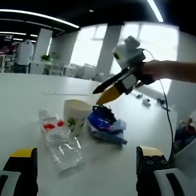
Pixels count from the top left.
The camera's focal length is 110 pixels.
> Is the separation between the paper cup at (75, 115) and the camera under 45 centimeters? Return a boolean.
True
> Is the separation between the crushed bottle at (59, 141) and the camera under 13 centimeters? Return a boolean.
False
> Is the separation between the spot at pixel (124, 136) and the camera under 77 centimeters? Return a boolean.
True
